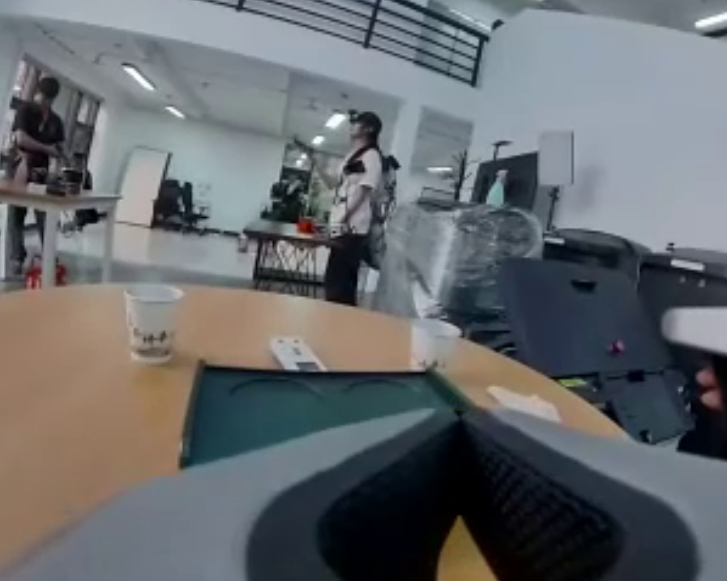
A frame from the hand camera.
**Question:** Depth reading at the box at x=302, y=407?
**Answer:** 33 centimetres.

**Question:** Can you tell how far the spot at pixel x=470, y=297 is from the camera?
**Answer:** 132 centimetres.

**Question:** Give the depth of the spot at pixel x=154, y=416 relative to the camera.
**Answer:** 37 centimetres.

**Question:** Give me the direct distance from the spot at pixel x=166, y=210 to the box at x=302, y=407.
**Answer:** 792 centimetres.

**Question:** what is distance of the spot at pixel x=516, y=159 to the camera
**Answer:** 276 centimetres.

